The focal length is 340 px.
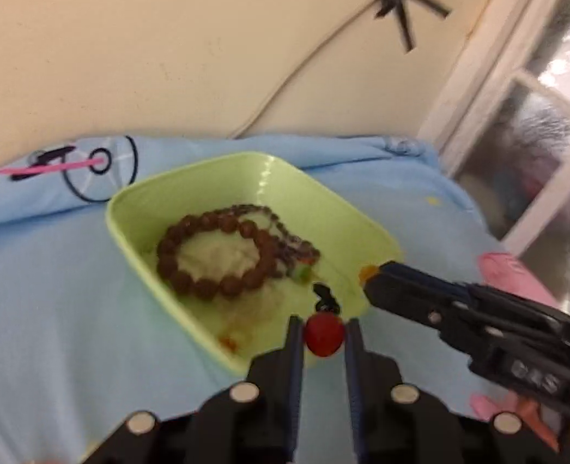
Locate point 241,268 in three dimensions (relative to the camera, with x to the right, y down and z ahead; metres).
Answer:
(-0.034, 0.028, 0.261)

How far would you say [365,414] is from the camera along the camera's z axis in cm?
6.9

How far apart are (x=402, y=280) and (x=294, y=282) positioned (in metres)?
0.12

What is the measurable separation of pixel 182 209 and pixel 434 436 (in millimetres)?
248

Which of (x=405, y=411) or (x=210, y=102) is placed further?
(x=210, y=102)

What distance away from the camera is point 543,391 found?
0.283ft

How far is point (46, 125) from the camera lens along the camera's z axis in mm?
220

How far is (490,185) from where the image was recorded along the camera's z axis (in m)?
0.56

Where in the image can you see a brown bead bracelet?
[212,255]

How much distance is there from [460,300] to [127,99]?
11.46 inches

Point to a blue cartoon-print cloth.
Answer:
[17, 321]

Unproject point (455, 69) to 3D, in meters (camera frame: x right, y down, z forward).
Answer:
(0.296, -0.298, 0.497)

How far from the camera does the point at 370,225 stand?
0.27m

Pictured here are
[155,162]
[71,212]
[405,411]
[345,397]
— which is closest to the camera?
[405,411]

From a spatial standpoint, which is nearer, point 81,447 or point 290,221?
point 81,447

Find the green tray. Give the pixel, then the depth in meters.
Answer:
(137, 255), 0.180 meters

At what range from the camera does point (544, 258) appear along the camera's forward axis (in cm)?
46.3

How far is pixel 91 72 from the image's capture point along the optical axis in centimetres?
21.9

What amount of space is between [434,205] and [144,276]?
408mm

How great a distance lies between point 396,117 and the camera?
1.672 ft
